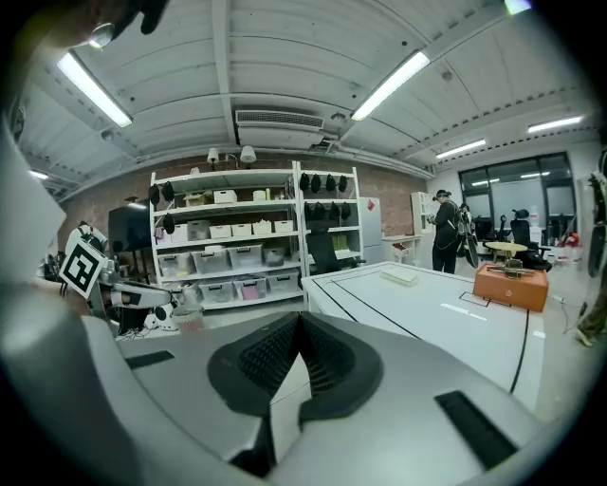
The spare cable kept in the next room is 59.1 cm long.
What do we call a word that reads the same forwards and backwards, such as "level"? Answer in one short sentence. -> A word like that is called a palindrome.
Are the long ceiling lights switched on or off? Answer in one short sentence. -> The long ceiling lights are switched on.
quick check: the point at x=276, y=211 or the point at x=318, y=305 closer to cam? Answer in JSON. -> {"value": "point at x=318, y=305"}
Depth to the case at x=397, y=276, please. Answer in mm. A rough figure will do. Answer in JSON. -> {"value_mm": 513}
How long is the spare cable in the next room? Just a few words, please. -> 59.1 cm
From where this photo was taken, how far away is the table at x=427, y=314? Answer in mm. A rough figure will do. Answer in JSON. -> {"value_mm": 277}
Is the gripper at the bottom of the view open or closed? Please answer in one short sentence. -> The gripper looks closed, or nearly so, with its dark fingers meeting around a thin pale piece.
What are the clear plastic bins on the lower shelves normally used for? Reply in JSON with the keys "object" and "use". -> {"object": "clear plastic bins", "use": "storing and organizing items"}
